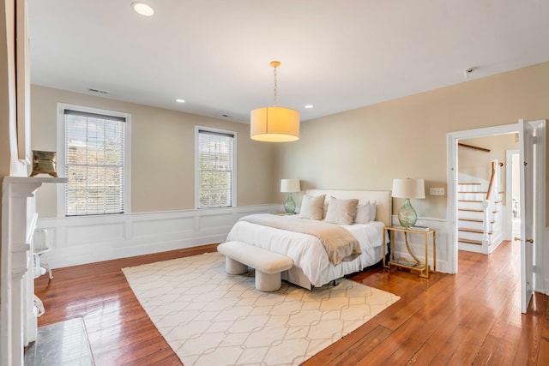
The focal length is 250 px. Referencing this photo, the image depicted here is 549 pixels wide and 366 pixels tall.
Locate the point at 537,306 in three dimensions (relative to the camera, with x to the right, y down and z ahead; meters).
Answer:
(2.78, 1.31, 2.69)

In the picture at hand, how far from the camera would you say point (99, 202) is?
4.27 meters

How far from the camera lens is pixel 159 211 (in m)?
4.81

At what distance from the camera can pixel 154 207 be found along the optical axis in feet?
15.6

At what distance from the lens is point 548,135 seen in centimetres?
296

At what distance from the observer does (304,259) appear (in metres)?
3.00

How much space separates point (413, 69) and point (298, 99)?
1.73 meters

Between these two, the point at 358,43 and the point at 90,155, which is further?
the point at 90,155

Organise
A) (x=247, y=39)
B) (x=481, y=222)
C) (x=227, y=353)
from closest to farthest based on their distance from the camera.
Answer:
(x=227, y=353) → (x=247, y=39) → (x=481, y=222)

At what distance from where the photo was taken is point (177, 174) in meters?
5.04

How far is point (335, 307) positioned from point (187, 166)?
382 centimetres

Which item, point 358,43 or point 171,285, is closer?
point 358,43

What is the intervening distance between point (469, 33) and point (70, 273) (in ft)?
18.4

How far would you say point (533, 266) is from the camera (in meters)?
2.99

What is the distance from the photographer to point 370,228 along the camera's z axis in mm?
3824

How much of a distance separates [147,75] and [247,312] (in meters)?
3.16

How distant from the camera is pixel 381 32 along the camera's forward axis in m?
2.38

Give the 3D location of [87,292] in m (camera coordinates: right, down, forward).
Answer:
(-2.24, 1.32, 3.05)

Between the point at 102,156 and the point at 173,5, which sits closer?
the point at 173,5

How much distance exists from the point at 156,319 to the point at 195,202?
298 cm

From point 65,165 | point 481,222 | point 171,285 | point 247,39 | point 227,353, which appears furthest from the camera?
point 481,222

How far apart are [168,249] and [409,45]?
4.89 meters

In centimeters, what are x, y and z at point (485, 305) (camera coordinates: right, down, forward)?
(224, 131, 271)
